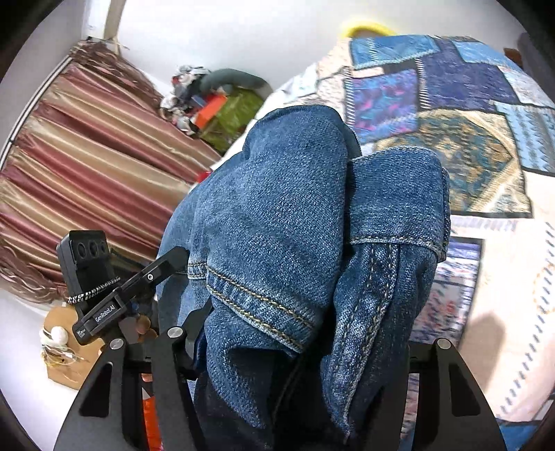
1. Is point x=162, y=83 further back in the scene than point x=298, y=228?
yes
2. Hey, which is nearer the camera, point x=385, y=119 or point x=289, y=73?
Point x=385, y=119.
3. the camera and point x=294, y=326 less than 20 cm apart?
yes
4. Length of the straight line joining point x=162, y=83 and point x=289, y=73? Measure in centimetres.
Roughly 134.4 cm.
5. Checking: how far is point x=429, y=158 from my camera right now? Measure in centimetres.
It's 6.2 cm away.
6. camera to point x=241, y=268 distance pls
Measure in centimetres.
Approximately 7.5 cm.
